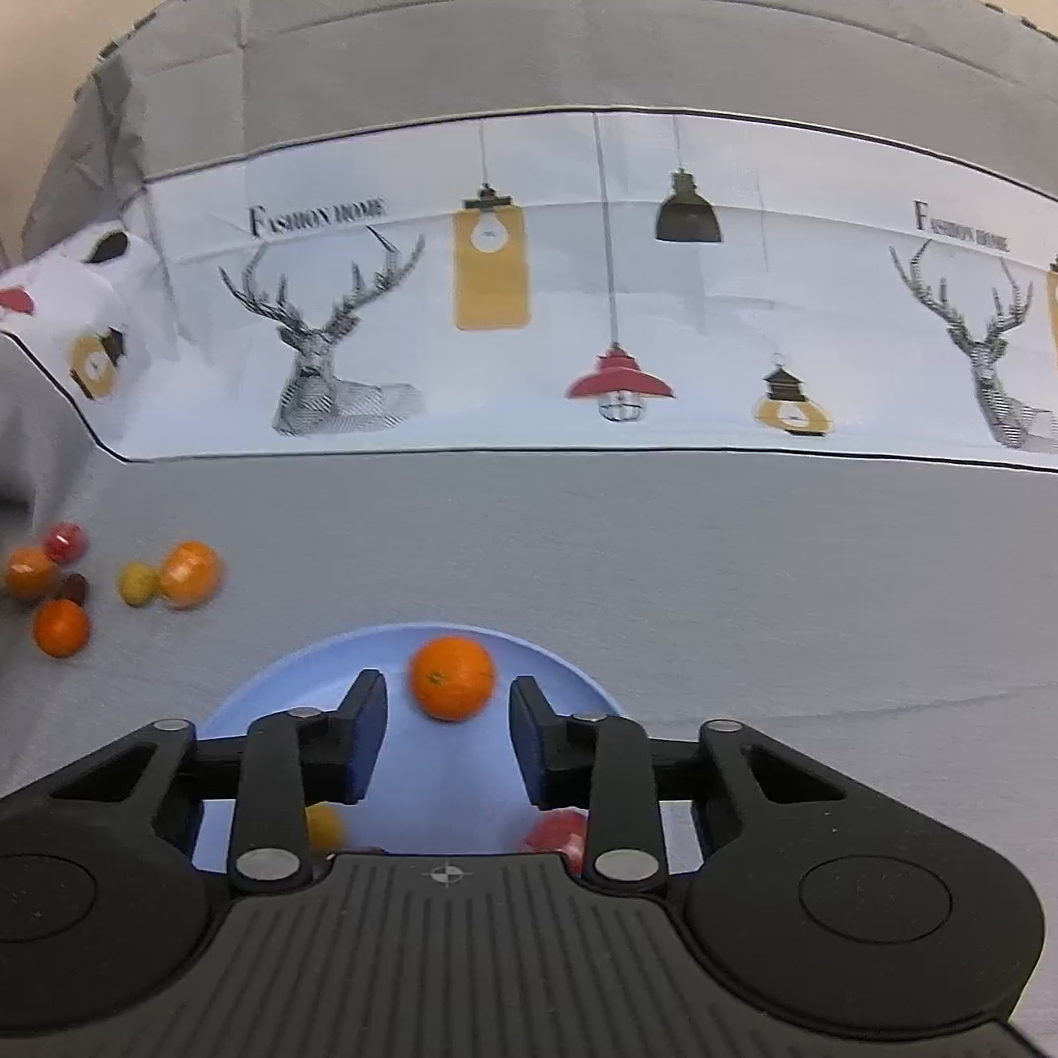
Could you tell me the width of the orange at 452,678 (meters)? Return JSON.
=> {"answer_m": 0.039}
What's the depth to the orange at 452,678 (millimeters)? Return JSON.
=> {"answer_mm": 256}
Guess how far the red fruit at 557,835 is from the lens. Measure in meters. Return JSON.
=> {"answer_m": 0.201}
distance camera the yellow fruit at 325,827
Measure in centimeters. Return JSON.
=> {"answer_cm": 22.9}
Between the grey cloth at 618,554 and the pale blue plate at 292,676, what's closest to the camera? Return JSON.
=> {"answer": "pale blue plate"}
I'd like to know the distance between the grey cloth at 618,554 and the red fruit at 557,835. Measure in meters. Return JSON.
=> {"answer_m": 0.176}
